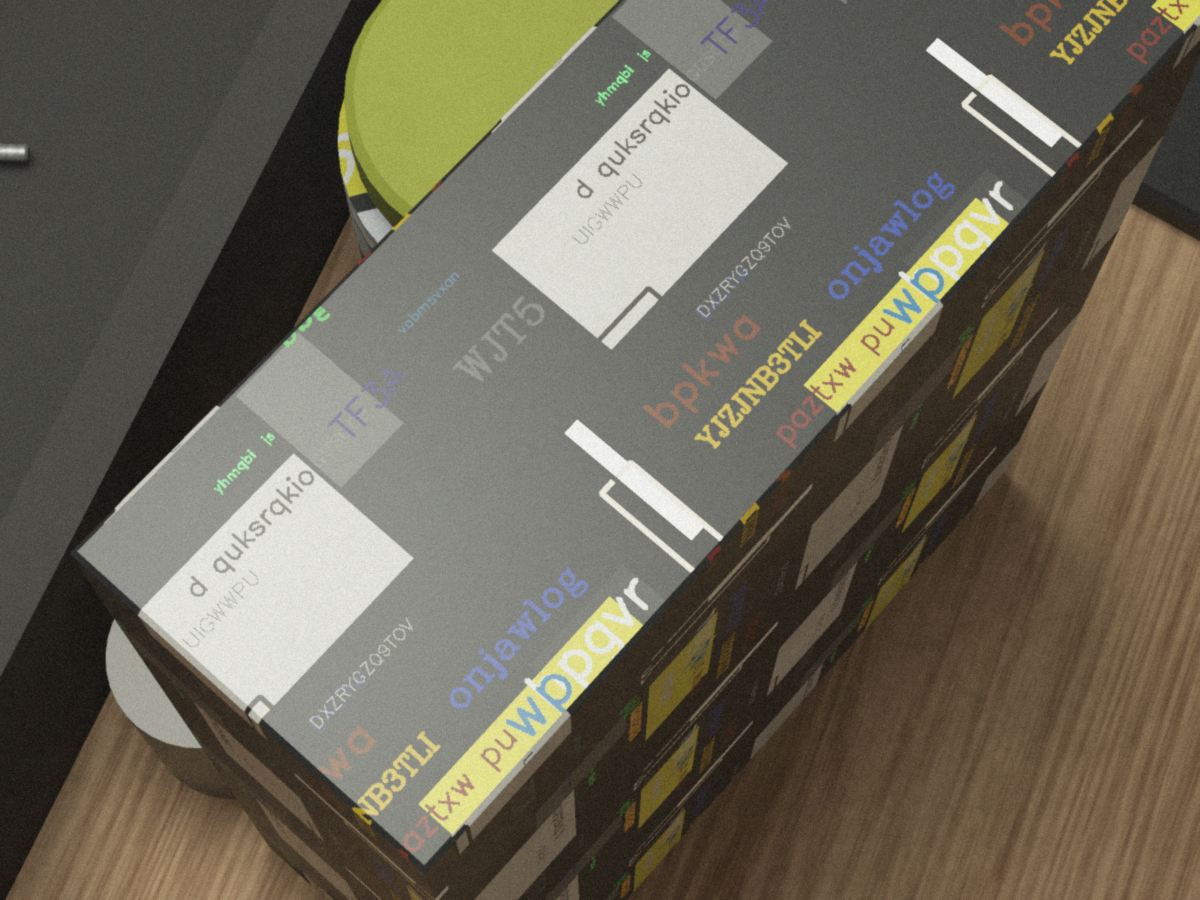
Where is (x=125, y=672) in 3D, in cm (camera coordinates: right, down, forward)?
(-9.3, 4.4, 51.5)

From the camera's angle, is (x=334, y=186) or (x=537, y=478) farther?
(x=334, y=186)

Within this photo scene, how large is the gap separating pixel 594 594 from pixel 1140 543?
0.263m

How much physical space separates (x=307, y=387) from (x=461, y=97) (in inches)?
6.34

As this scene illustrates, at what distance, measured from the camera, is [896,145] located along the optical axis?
363 millimetres

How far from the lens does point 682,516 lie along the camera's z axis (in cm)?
34.6

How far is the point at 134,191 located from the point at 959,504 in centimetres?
20.1

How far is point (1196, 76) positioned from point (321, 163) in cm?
20.2

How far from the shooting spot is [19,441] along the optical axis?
581 mm

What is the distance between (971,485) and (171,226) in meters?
0.171

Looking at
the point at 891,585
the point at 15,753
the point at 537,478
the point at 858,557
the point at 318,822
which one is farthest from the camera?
the point at 891,585

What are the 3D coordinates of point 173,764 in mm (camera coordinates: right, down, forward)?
(-87, 64, 535)

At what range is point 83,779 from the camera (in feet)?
1.838

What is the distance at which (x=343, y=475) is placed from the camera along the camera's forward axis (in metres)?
0.348

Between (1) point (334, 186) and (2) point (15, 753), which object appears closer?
(2) point (15, 753)

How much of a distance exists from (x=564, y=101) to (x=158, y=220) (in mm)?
251

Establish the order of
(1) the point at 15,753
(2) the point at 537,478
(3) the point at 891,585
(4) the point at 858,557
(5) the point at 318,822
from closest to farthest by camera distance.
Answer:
(2) the point at 537,478, (5) the point at 318,822, (4) the point at 858,557, (1) the point at 15,753, (3) the point at 891,585

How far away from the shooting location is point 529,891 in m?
0.421

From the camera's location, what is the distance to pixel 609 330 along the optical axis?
355 millimetres

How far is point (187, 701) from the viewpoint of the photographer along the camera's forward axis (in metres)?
0.399

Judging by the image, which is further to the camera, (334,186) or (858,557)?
(334,186)

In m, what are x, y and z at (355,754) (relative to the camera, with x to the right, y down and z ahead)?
(-0.031, 0.039, 0.336)

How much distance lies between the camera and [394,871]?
0.363 meters
